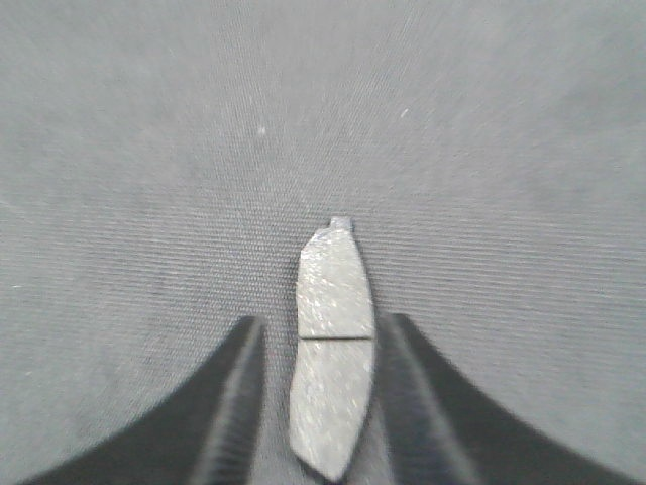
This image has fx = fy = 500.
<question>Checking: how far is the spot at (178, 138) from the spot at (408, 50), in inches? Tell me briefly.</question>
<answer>Close to 5.3 inches.</answer>
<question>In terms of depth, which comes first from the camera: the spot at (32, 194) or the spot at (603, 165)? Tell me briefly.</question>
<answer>The spot at (603, 165) is closer.</answer>
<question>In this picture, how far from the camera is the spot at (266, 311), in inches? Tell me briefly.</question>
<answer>Depth: 9.3 inches.</answer>
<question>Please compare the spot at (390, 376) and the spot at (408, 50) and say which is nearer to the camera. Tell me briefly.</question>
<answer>The spot at (390, 376) is nearer the lens.</answer>
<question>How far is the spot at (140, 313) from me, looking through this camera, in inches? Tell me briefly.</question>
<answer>9.6 inches.</answer>
